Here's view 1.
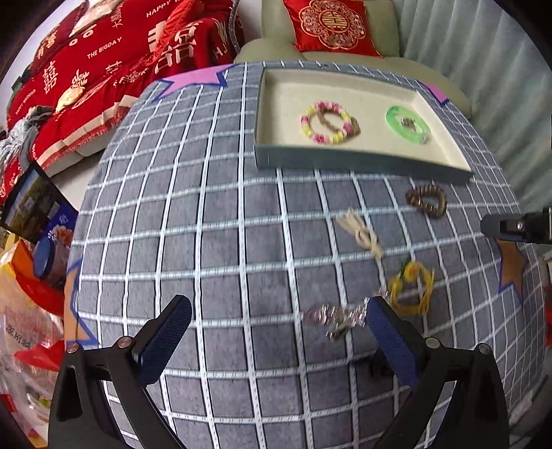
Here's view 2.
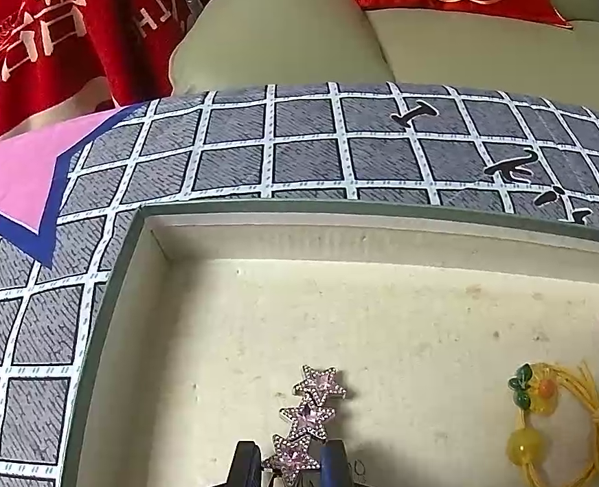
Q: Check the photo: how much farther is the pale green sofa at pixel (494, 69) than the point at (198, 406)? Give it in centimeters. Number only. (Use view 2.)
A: 36.7
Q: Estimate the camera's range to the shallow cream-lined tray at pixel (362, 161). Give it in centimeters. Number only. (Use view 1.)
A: 19.6
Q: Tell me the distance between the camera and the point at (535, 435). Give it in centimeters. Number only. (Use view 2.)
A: 11.9
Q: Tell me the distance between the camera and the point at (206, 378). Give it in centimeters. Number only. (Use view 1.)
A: 13.6
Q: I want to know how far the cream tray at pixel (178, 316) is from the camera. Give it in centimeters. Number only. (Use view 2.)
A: 16.1
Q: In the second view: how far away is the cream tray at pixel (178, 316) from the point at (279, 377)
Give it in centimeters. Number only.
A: 4.9
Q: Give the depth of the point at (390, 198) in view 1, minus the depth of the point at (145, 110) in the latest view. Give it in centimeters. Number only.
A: -6.4
